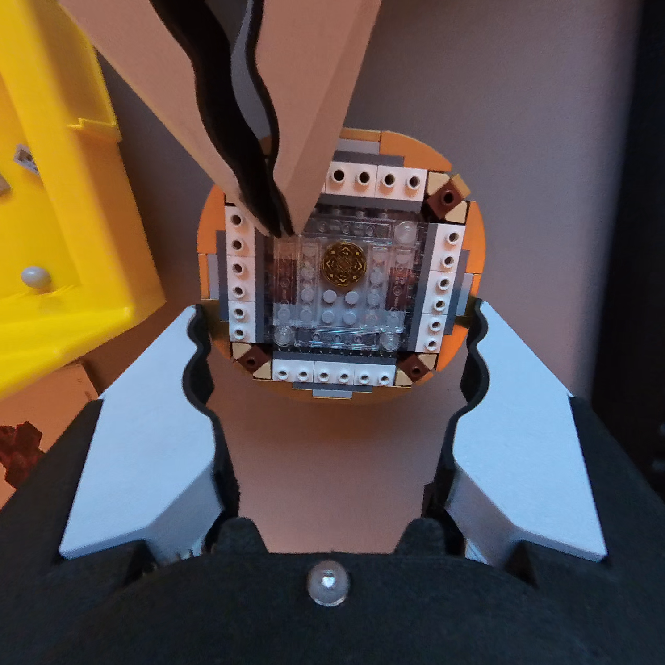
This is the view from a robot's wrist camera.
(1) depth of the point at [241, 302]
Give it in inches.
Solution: 5.1 inches
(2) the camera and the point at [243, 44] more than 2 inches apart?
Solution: yep
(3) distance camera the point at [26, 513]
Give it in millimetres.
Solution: 64 millimetres
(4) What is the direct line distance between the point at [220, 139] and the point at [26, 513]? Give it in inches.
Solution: 3.3 inches
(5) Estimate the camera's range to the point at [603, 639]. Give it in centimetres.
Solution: 4.7 centimetres
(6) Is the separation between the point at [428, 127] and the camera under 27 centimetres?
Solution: yep
